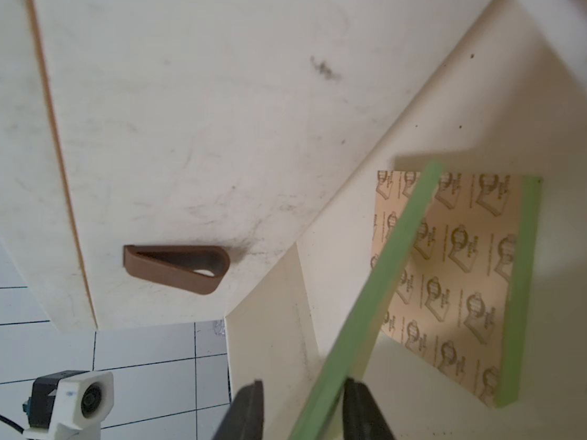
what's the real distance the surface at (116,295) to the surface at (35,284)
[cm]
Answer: 3.4 cm
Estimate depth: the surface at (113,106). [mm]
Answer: 73 mm
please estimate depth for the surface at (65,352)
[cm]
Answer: 62.3 cm
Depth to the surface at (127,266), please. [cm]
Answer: 13.0 cm
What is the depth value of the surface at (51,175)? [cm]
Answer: 8.8 cm
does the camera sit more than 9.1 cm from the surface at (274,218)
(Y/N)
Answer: Y
